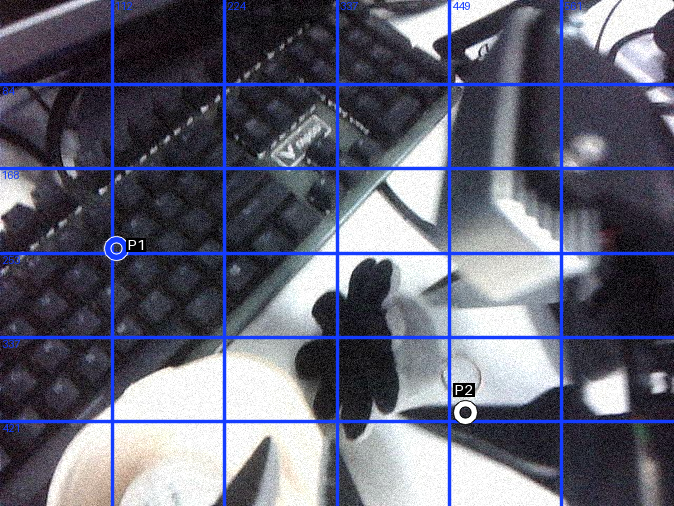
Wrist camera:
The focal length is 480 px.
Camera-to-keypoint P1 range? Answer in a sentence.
The range from the camera to keypoint P1 is 0.255 metres.

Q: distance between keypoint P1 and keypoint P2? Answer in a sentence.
The vector from keypoint P1 to keypoint P2 has a length of 0.194 metres.

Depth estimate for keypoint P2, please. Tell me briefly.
The camera depth at keypoint P2 is 0.170 metres.

